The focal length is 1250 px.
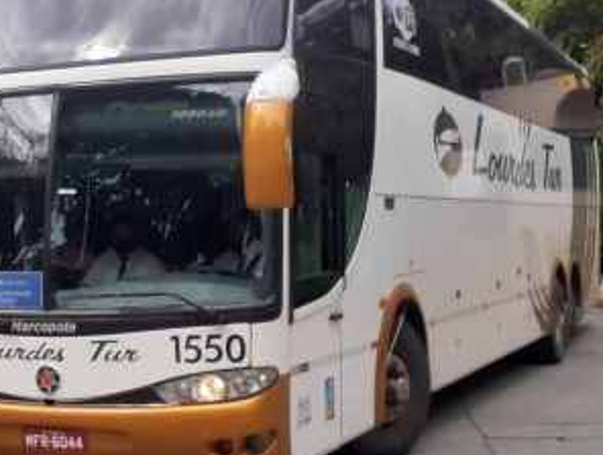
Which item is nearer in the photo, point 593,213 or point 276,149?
point 276,149

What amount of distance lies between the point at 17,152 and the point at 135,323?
1.19 meters

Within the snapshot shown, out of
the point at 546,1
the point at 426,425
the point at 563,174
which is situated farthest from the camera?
the point at 546,1

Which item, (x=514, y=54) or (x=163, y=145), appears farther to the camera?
(x=514, y=54)

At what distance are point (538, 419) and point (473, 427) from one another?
2.07 ft

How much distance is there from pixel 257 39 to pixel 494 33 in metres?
5.80

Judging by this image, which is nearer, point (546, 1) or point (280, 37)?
point (280, 37)

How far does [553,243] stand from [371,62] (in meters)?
7.14

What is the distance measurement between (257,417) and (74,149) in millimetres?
1734

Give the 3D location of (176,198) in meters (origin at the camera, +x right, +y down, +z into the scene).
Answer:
(-0.67, -0.15, 6.64)

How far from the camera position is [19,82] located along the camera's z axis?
6.93 m

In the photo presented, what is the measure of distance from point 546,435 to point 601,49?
23327mm

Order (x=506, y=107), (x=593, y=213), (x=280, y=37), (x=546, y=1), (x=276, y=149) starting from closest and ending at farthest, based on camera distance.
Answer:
(x=276, y=149) → (x=280, y=37) → (x=506, y=107) → (x=593, y=213) → (x=546, y=1)

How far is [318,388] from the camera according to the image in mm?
7086

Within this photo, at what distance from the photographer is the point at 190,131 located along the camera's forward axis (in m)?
6.66

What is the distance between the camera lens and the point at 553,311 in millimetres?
14452

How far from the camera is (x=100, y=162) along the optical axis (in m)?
6.72

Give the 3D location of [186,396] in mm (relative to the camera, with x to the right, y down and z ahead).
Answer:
(-597, 873, 6507)

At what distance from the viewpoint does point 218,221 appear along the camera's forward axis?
664 cm

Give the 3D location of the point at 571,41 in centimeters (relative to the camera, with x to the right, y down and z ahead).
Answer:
(709, -489, 3336)

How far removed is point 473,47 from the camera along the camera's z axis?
1115cm

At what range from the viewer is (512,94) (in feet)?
41.7

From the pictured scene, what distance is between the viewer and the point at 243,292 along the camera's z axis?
6.57 m
